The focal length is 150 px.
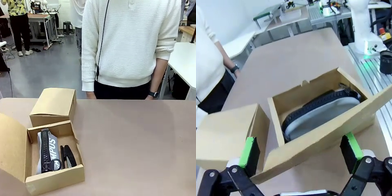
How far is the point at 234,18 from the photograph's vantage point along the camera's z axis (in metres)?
2.431

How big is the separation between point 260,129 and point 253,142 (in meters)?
0.291

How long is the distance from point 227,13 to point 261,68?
2265 mm

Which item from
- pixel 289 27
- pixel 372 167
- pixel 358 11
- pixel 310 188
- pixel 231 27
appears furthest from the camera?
pixel 231 27

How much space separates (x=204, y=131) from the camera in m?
0.395

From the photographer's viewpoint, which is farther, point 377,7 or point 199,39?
point 377,7

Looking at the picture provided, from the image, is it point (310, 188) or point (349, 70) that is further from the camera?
point (349, 70)

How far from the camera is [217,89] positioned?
0.773 m

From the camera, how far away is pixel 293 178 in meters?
0.321

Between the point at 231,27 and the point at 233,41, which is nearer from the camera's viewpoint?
the point at 233,41

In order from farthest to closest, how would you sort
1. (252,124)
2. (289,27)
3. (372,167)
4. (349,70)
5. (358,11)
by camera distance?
(289,27) → (358,11) → (349,70) → (252,124) → (372,167)

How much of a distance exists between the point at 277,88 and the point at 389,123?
18.14 inches

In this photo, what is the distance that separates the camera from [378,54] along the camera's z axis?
76.1cm

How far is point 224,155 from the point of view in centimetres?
31.5

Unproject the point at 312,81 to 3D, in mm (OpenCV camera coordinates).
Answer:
(60, -52, 460)

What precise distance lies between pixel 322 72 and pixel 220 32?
90.22 inches

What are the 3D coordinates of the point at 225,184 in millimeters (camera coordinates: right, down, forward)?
(-47, 60, 82)

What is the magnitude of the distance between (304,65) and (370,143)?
446 millimetres

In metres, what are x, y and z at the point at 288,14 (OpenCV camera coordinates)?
(-0.071, -1.132, 1.793)

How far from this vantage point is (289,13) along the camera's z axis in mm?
1802

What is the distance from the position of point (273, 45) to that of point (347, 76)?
669 mm

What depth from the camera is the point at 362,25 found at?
2.345ft

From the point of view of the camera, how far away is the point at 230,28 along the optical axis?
2337mm
